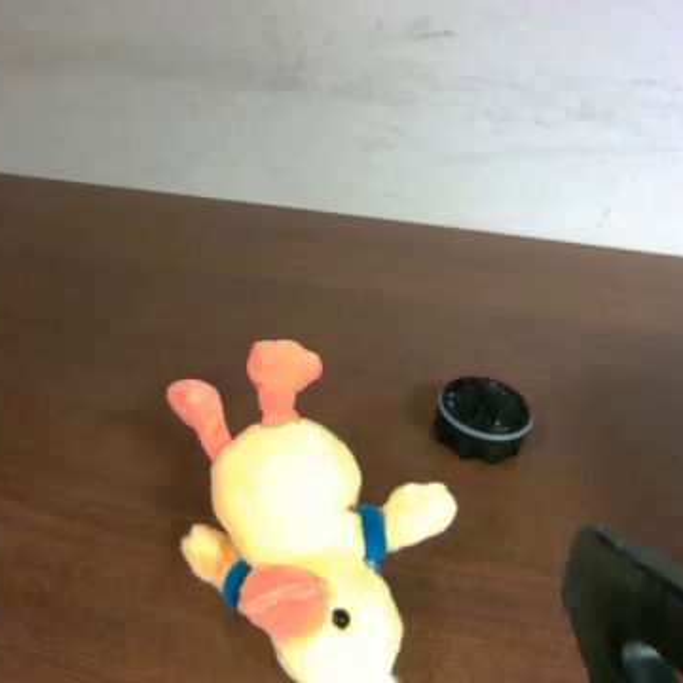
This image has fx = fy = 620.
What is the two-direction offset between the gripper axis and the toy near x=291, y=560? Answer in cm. 0.5 cm to the right and 10.8 cm down
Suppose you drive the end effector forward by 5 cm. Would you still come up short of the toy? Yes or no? yes
